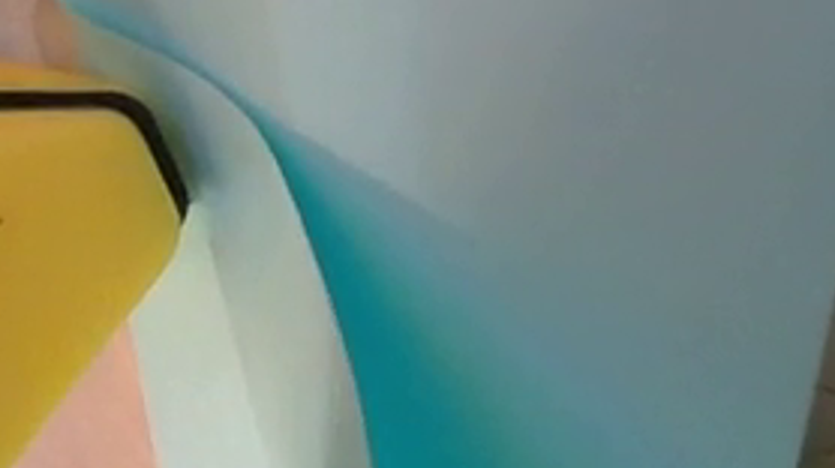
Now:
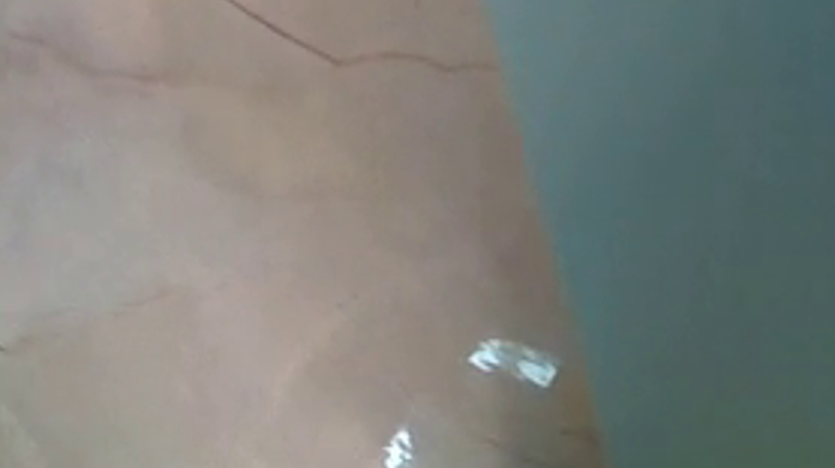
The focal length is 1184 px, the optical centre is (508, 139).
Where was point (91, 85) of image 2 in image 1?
out of view
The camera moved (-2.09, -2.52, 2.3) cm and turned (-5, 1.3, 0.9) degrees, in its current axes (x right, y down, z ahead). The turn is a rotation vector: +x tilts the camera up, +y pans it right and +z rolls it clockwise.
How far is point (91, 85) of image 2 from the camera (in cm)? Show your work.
Match in image 1: out of view, so can't triangulate
Estimated depth ~ 10.4 cm
